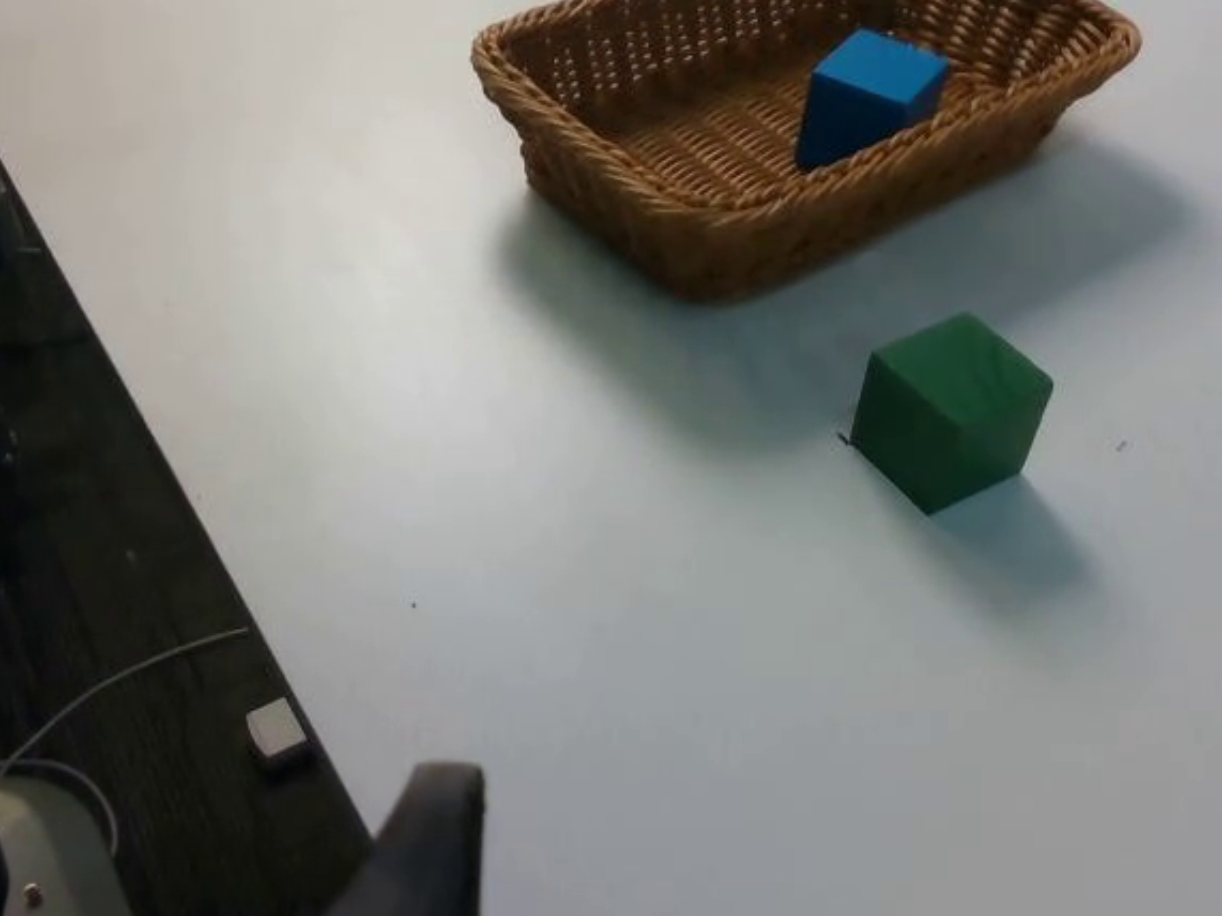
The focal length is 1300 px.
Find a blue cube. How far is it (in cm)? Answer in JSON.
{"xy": [872, 99], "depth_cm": 61.1}
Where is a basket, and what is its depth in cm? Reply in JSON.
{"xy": [593, 172], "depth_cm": 57.2}
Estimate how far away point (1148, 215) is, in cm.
65.9
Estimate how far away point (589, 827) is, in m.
0.429
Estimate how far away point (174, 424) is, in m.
0.550
